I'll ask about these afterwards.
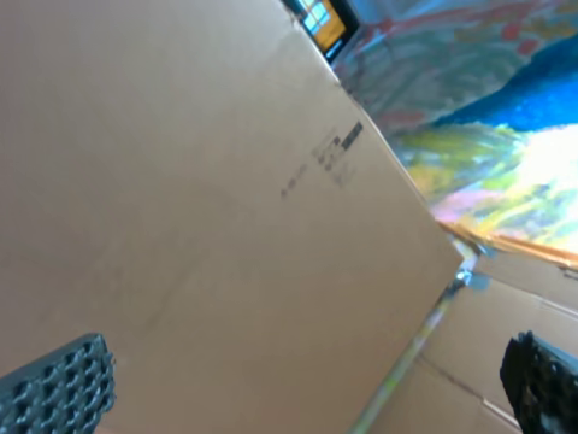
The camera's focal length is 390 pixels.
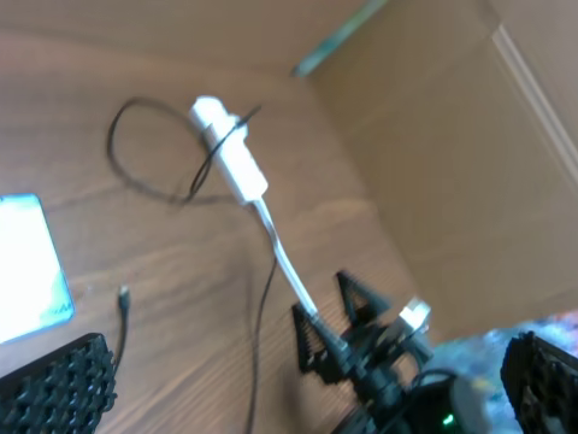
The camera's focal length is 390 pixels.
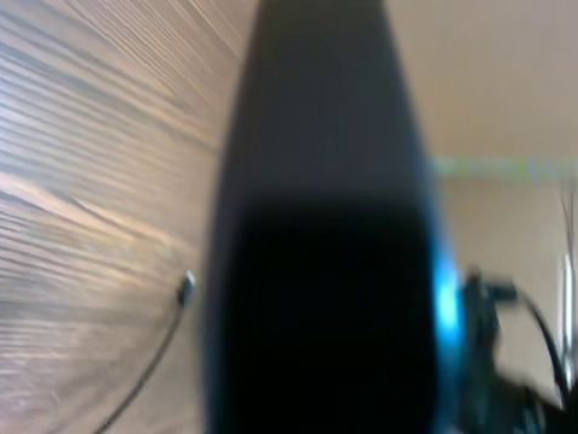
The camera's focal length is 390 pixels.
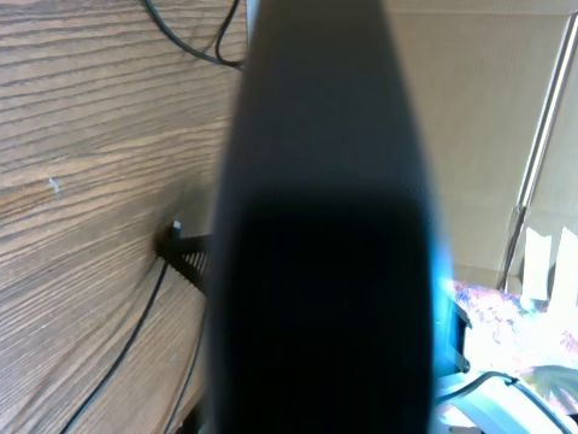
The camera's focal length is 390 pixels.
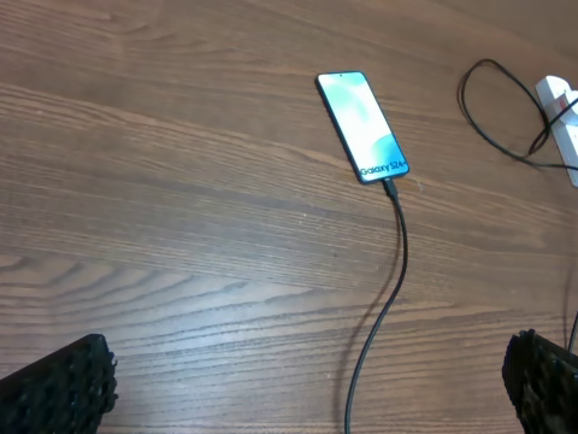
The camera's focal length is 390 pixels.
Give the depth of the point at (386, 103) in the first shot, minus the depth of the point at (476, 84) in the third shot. 128.3 cm
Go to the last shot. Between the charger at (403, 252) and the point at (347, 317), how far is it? 10.7 cm
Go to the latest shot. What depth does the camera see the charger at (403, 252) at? 44.4 cm
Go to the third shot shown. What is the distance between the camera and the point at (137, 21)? 31.7 cm
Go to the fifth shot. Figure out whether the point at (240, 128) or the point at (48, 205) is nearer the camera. the point at (48, 205)
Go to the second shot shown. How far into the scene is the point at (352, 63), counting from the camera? 102.1 cm
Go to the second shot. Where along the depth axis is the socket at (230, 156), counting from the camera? 71.0 cm
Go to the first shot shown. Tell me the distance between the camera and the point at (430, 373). 107.5 cm
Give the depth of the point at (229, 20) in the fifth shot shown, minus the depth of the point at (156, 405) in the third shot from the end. 14.0 cm
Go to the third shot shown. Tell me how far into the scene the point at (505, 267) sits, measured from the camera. 90.7 cm
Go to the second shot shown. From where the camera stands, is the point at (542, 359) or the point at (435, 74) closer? the point at (542, 359)
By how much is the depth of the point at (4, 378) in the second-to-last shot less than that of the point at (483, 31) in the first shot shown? 140.2 cm
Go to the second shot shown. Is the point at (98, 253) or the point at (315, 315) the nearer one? the point at (315, 315)
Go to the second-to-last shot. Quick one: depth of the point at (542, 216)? 83.2 cm
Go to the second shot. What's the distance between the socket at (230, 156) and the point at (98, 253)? 29.1 cm
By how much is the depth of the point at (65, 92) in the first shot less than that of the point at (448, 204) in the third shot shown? 46.2 cm
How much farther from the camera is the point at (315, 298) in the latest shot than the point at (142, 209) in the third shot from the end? 6.0 cm
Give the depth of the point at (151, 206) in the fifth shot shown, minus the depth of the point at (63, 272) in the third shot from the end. 10.1 cm
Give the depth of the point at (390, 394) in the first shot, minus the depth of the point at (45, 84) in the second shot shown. 55.6 cm
